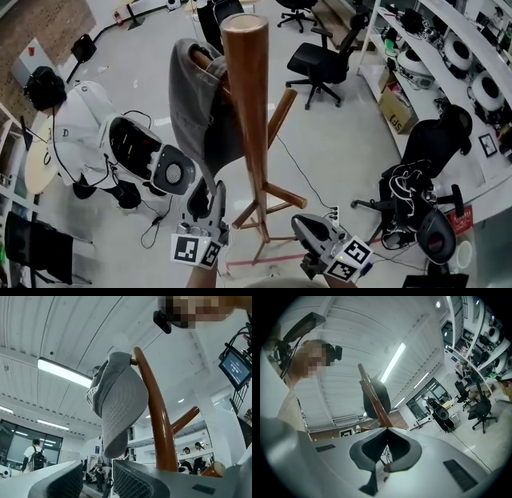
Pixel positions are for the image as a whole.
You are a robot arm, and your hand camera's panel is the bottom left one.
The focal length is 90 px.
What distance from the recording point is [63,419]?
2.754 m

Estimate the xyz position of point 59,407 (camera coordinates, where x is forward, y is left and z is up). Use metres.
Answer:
(2.352, 1.966, -0.258)

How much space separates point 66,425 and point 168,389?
155.14 inches

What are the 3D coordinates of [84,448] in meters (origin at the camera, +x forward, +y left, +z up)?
(4.190, 2.124, -2.771)

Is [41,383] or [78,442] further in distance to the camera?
[78,442]

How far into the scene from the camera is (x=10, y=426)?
81.56 inches

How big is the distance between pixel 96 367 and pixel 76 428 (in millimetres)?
3510

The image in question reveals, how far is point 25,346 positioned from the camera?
0.946 m

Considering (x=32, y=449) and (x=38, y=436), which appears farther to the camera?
(x=38, y=436)

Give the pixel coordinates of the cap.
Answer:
(116, 397)

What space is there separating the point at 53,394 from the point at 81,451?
3.659 metres

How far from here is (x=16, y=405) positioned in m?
1.703

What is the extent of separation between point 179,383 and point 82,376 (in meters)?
2.017

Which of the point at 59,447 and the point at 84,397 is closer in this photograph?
the point at 84,397

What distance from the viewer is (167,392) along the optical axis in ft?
7.756

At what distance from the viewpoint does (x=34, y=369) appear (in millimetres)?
1311

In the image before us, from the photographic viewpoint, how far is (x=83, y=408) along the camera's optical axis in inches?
99.77

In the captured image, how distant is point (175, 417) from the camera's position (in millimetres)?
4941
